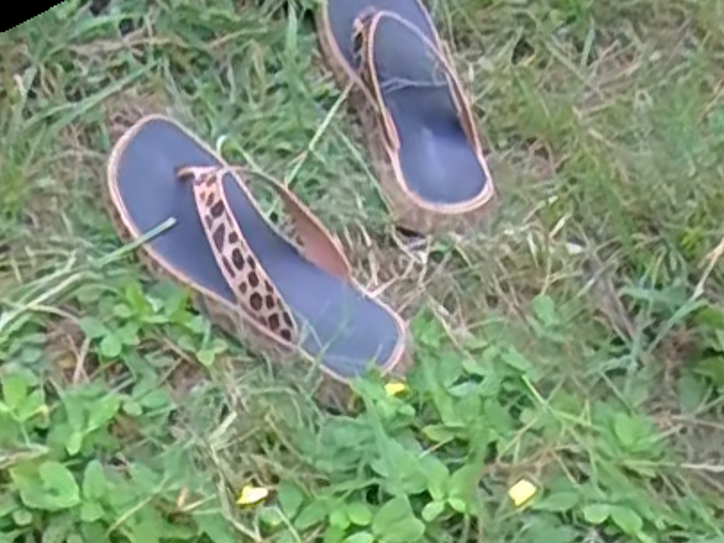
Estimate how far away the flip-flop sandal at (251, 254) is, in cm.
71.0
